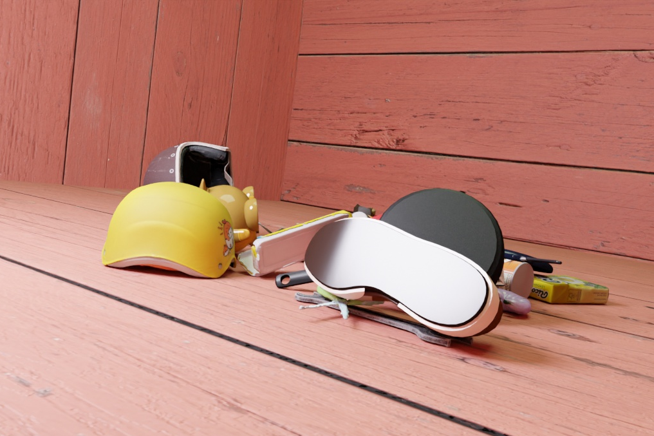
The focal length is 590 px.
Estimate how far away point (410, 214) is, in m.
0.876
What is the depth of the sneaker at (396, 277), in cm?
77.9
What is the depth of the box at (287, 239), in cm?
103.4
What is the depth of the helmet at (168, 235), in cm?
98.9
